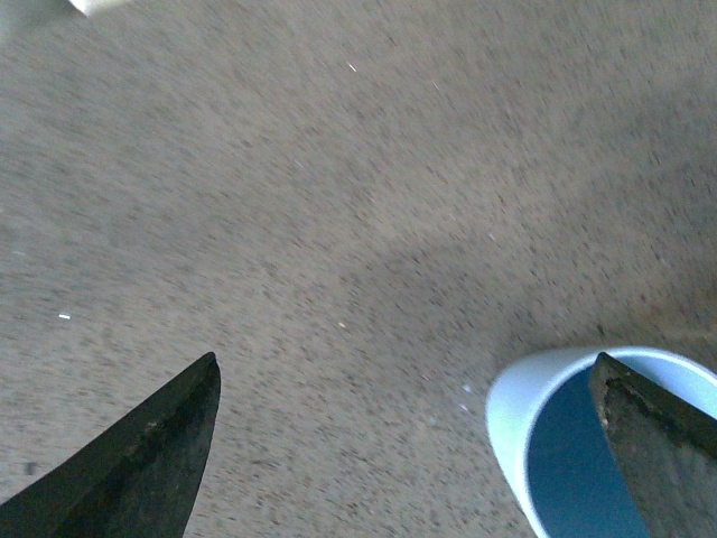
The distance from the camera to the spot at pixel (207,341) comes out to 0.26 m.
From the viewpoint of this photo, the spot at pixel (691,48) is 0.26 m away.
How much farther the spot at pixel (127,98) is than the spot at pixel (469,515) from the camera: 0.06 m.
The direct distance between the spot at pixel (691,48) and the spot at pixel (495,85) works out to 0.12 m.
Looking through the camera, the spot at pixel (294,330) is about 0.26 m away.
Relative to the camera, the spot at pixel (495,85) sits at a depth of 0.27 m.
